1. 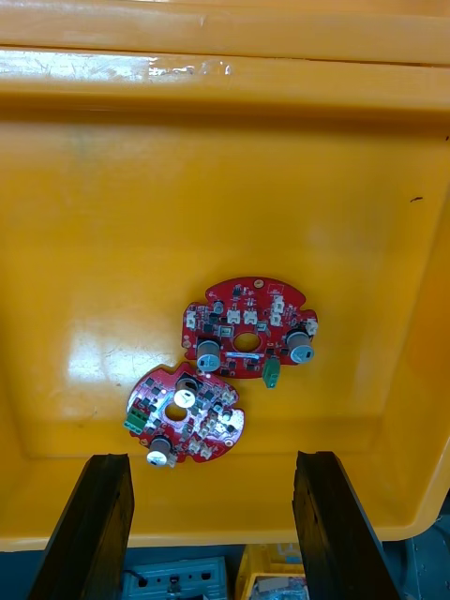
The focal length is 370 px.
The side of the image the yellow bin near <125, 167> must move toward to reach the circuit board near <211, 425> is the right.
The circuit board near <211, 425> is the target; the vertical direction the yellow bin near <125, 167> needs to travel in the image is down.
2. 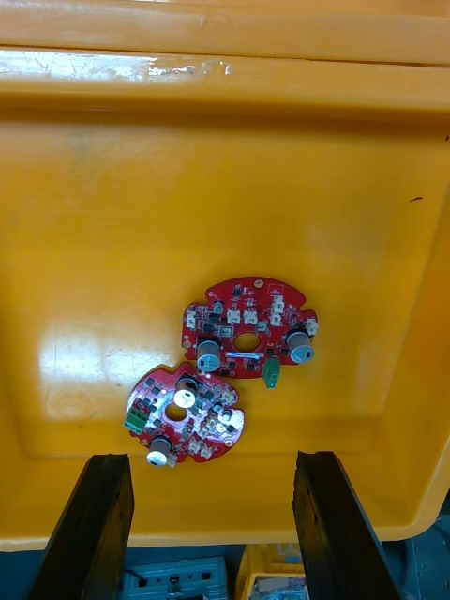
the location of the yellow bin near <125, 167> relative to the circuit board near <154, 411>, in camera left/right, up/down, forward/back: 0.4 cm to the left, 16.3 cm up and 7.1 cm back
